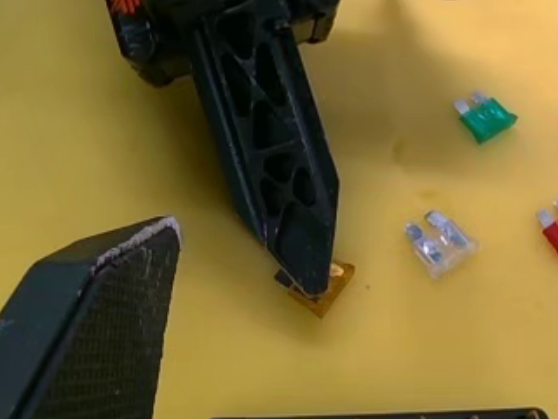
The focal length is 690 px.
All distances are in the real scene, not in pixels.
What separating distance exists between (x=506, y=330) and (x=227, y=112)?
0.108 metres

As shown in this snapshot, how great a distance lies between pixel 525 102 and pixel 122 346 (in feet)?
0.699

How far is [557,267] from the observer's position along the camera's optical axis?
8.73 inches

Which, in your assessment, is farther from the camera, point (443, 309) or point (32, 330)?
point (443, 309)

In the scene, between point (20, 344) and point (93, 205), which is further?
point (93, 205)

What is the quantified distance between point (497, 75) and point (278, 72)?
11.6 cm

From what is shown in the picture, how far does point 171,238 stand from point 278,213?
83 mm

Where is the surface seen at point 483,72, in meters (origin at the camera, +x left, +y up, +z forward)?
(-0.080, 0.054, 0.259)

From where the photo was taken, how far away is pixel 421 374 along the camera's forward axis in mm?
198

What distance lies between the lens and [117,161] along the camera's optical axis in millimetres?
216

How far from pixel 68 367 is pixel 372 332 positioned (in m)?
0.142

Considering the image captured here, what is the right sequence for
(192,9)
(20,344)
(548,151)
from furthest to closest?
(548,151)
(192,9)
(20,344)

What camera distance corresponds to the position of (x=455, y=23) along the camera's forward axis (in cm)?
26.8

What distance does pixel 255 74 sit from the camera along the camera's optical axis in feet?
0.601

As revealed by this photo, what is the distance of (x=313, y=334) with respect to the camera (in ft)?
0.653

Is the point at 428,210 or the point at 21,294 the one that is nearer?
the point at 21,294

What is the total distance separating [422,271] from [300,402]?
57 mm

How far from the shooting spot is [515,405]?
19.6 cm

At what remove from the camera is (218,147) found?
0.188 meters

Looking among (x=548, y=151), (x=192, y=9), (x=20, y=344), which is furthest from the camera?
(x=548, y=151)

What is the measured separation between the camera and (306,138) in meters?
0.185

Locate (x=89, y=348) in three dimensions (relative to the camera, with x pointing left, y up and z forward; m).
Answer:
(0.019, -0.014, 0.074)

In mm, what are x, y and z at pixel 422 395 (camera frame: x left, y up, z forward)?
(-41, -53, 194)
